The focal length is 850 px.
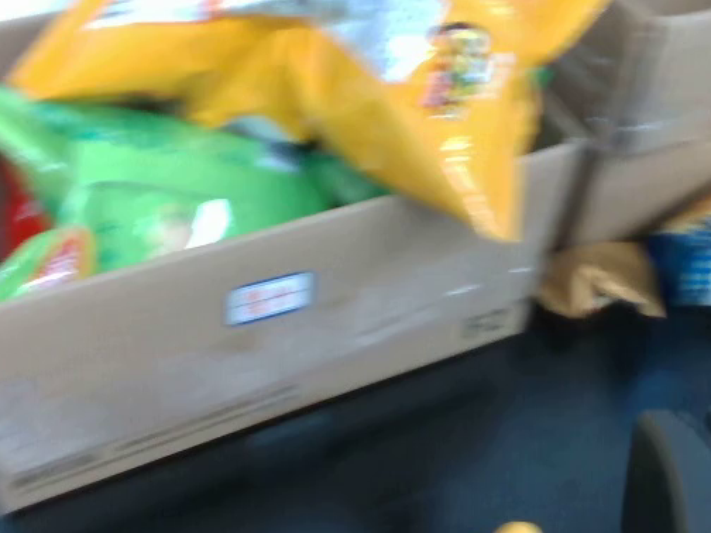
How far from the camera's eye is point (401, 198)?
1.295 ft

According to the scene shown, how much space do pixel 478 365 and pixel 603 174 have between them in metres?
0.140

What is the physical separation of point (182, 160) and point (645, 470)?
0.315m

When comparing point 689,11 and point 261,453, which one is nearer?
point 261,453

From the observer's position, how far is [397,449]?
19.09 inches

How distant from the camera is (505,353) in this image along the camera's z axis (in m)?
0.535

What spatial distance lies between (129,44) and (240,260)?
0.347 ft

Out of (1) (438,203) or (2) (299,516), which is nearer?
(1) (438,203)

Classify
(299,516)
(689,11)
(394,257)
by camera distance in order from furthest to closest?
(689,11), (299,516), (394,257)

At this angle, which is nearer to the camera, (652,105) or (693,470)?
(693,470)

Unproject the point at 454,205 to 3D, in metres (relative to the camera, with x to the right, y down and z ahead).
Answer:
(0.043, -0.026, 0.363)

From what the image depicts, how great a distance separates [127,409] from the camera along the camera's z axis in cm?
42.0

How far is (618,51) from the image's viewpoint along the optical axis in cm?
46.8

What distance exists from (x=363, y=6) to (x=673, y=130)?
236mm

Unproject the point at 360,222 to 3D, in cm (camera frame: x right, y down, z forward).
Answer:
(0.2, -2.1, 39.3)

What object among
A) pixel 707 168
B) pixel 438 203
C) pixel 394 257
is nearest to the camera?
pixel 438 203

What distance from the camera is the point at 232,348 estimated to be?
42.0 cm

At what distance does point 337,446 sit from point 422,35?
0.782ft

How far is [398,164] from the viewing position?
37.5cm

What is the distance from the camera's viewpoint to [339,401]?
0.507 metres

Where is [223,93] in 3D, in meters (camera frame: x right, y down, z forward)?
(-0.063, -0.083, 0.409)

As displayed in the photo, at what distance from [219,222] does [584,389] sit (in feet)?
0.832

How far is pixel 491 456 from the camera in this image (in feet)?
1.587
